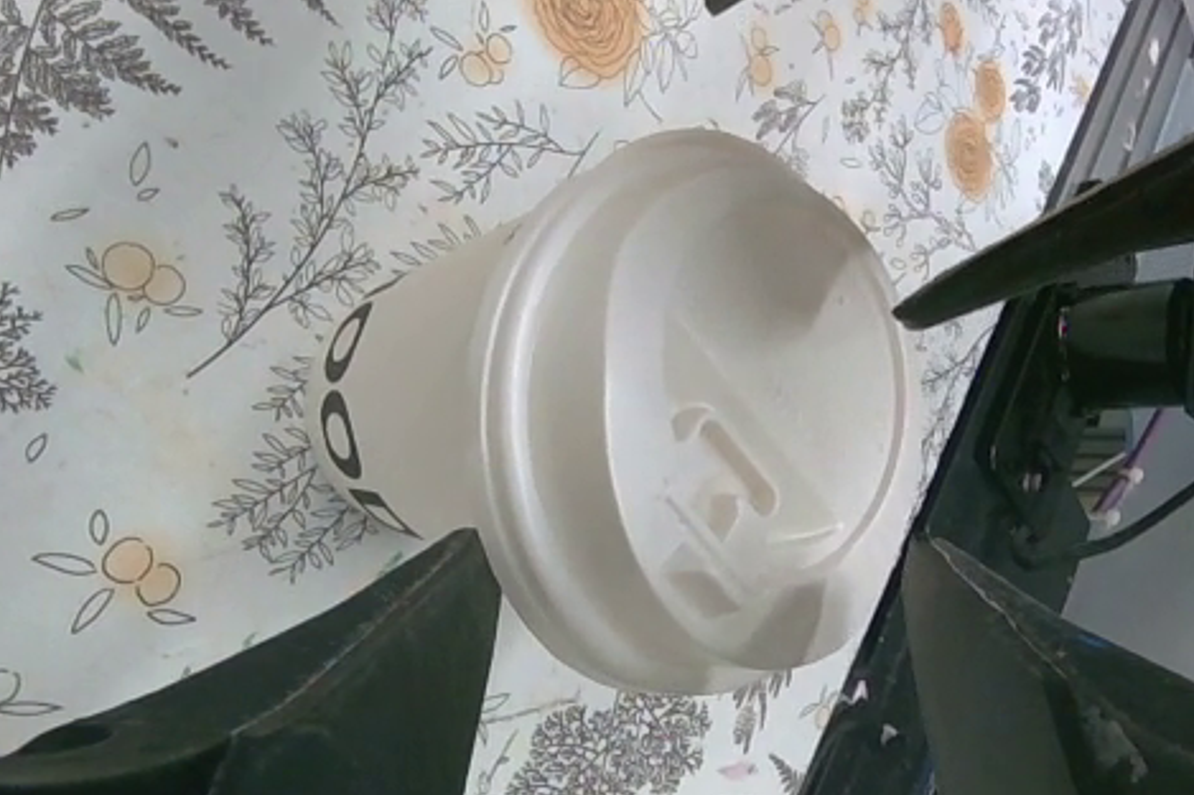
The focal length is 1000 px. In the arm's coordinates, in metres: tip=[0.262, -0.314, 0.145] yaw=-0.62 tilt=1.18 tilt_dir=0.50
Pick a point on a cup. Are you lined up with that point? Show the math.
Cup: at (647, 383)
Spot straight below the gripper: (701, 558)
Gap right in the picture ≈ -0.012 m
Gap up in the picture ≈ 0.024 m
Picture right, in the arm's axes = (cos(yaw), sin(yaw)) = (cos(-0.62), sin(-0.62)) = (0.814, -0.581)
Picture up, in the arm's axes = (-sin(yaw), cos(yaw)) = (0.581, 0.814)
Move = gap right × picture right + gap up × picture up = -0.012 × (0.814, -0.581) + 0.024 × (0.581, 0.814) = (0.004, 0.027) m
Goal = tip + move = (0.262, -0.314) + (0.004, 0.027) = (0.266, -0.287) m
Distance to move = √(0.004² + 0.027²) = 0.027 m
Lined up (within 0.02 m)? 0.027 ≥ 0.02, so no
